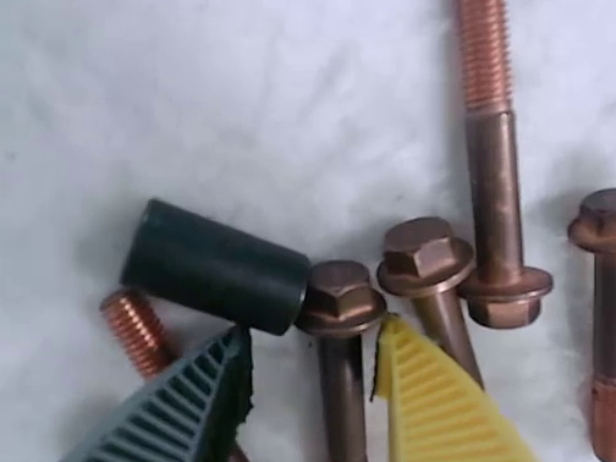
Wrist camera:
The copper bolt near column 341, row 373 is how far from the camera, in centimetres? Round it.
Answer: 13 cm
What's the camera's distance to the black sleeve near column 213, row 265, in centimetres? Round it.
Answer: 11 cm
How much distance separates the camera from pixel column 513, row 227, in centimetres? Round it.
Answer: 13 cm
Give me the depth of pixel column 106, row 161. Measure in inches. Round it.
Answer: 4 in
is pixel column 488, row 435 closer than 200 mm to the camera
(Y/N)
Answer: Y
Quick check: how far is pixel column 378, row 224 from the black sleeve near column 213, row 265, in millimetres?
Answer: 43 mm
